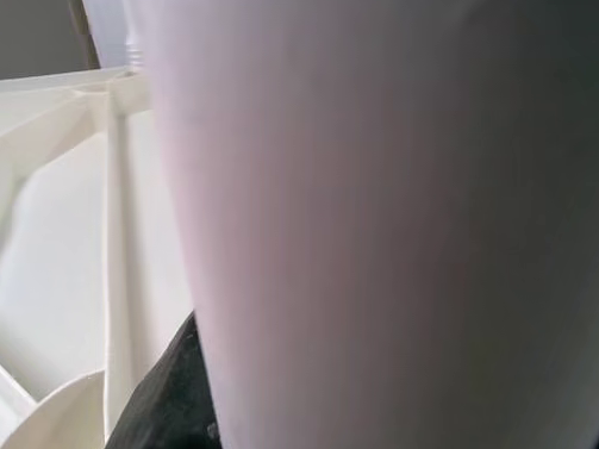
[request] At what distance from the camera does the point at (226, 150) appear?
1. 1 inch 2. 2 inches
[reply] 2.
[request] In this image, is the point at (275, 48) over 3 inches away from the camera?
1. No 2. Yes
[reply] 1.
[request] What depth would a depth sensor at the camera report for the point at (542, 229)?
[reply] 2 inches
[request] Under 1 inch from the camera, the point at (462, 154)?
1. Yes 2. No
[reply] 2.
